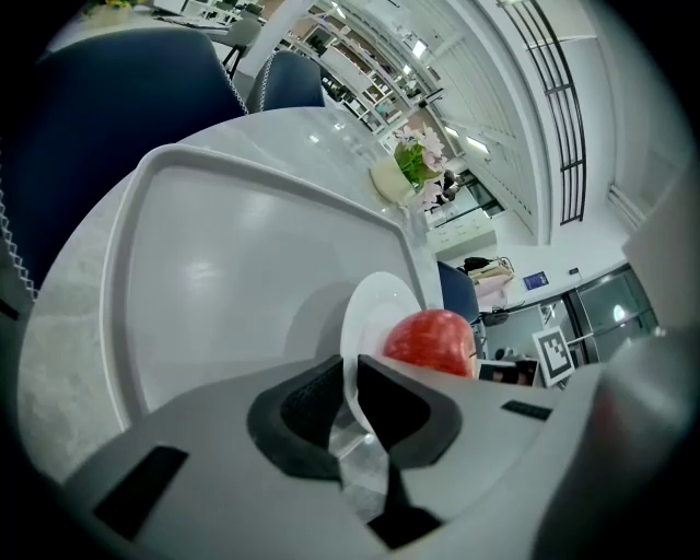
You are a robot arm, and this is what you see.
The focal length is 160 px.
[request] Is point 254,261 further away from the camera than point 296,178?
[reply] no
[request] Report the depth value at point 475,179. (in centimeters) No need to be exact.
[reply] Close to 438 cm.
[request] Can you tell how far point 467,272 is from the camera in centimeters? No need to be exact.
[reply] Somewhere near 281 cm.
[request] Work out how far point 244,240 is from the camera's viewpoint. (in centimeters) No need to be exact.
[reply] Somewhere near 12 cm.
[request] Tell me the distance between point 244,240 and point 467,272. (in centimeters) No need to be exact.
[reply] I'd say 359 cm.
